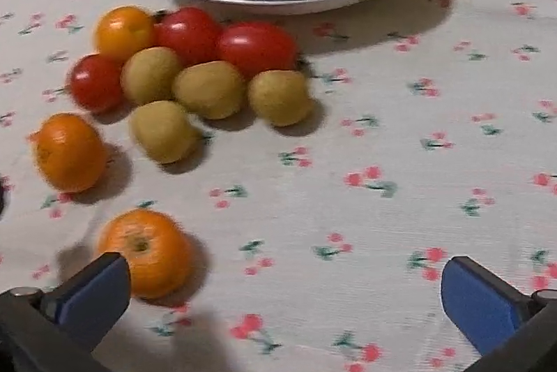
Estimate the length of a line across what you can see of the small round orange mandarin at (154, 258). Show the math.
Physical size ≈ 3.6 cm
Edge pixels: (116, 217), (181, 288)
Size in the image = sqrt((181 - 116)^2 + (288 - 217)^2) = 96 px
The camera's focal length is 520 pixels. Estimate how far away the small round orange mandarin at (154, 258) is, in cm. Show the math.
Distance = focal length * physical size / size in the image = 520 * 3.6 / 96 = 19.5 cm
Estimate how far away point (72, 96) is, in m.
0.238
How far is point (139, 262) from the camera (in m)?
0.175
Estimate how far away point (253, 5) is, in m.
0.234
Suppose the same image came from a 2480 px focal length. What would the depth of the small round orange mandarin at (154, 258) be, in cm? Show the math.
Distance = focal length * physical size / size in the image = 2480 * 3.6 / 96 = 93.0 cm
